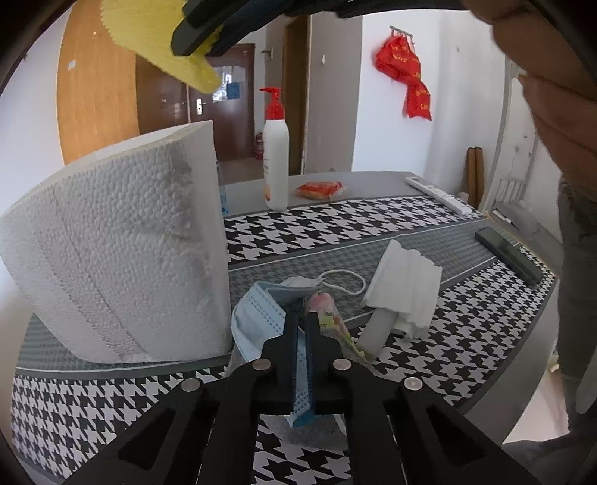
Taking depth into account, pixel (384, 279) and pixel (186, 93) are 369 centimeters apart.
The estimated depth of pixel (161, 218) from the camera is 9 centimeters.
Between pixel (384, 279) and pixel (186, 93), the one closer to the camera is pixel (384, 279).
The actual distance between pixel (269, 192) and pixel (473, 206) is close to 240 centimeters.
The camera is separated from pixel (284, 80) by 203 centimeters.
A straight line from pixel (215, 137) to pixel (161, 218) would be 379 centimeters long.
